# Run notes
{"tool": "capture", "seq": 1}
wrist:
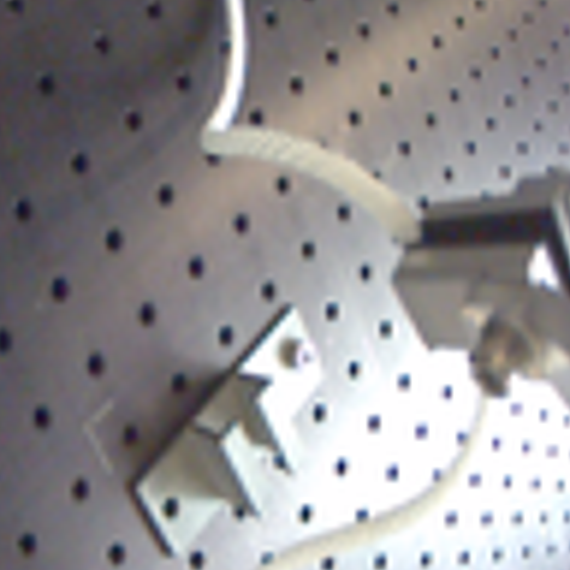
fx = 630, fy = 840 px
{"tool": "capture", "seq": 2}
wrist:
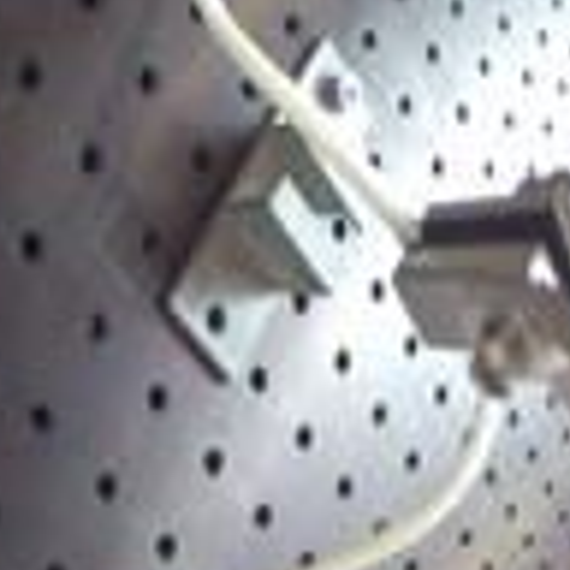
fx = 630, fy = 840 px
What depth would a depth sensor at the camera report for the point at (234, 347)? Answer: Approx. 192 mm.
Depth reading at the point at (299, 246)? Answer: Approx. 174 mm.
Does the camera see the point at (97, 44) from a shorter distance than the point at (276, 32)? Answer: Yes.
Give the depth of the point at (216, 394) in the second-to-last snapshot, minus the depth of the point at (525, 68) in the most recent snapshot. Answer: -40 mm.
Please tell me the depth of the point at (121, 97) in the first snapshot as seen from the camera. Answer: Approx. 223 mm.
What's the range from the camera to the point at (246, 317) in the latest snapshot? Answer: Approx. 195 mm.
